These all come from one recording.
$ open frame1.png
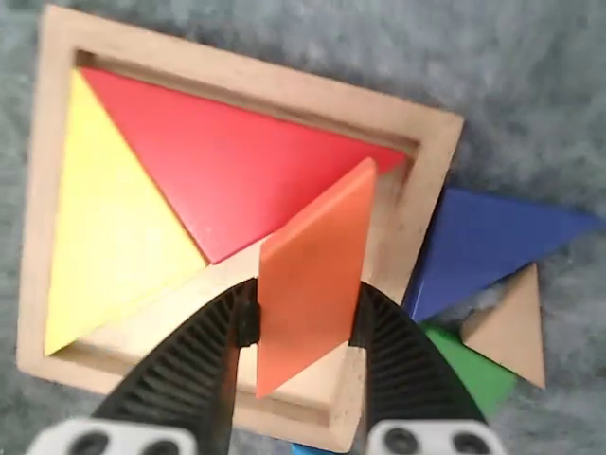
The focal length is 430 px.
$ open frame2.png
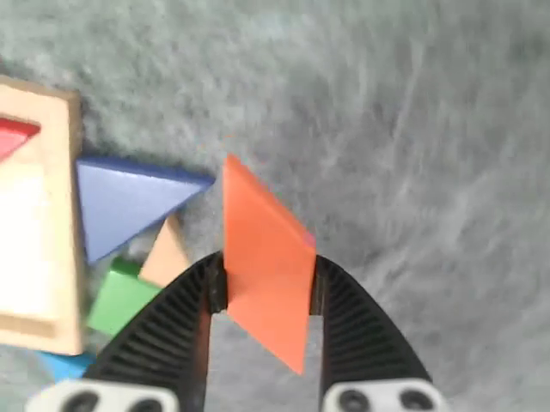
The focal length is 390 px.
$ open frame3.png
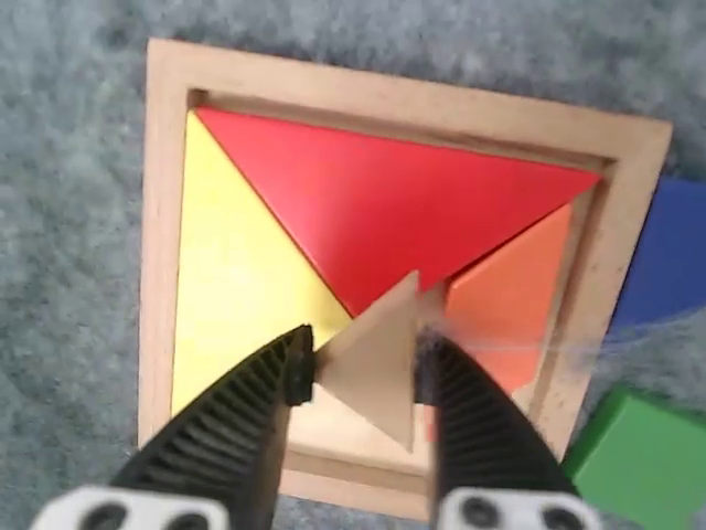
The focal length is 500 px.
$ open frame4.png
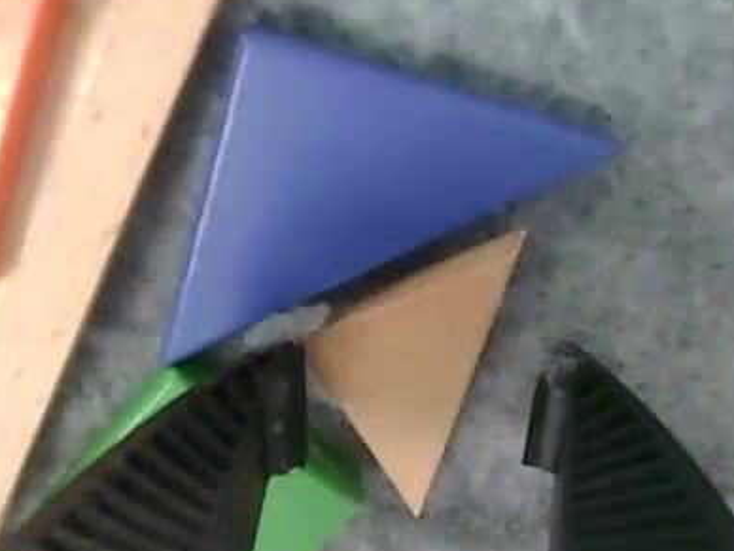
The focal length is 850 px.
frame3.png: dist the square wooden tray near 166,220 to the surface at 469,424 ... 8.9 cm
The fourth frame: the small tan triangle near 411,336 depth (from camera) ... 11.6 cm
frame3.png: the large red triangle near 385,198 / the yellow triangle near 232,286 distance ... 4.7 cm
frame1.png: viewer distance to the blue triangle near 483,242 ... 13.1 cm
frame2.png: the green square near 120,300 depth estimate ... 16.5 cm
